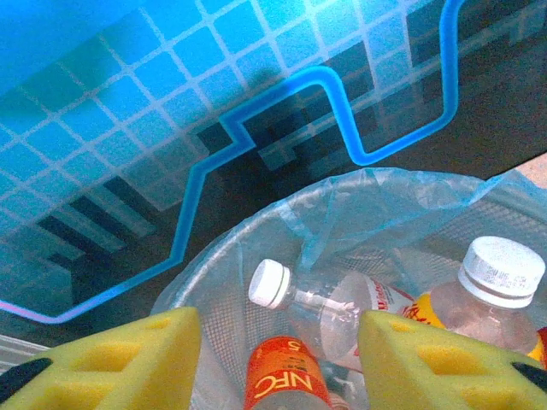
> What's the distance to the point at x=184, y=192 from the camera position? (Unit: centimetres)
About 36.2 centimetres from the camera.
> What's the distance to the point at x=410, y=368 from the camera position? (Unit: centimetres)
About 6.0 centimetres from the camera.
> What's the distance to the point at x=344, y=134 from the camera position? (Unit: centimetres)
About 36.1 centimetres from the camera.
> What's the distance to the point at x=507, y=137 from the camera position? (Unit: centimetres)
About 42.4 centimetres from the camera.
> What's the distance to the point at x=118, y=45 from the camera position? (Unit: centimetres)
About 24.9 centimetres from the camera.
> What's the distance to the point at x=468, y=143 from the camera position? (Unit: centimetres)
About 41.6 centimetres from the camera.
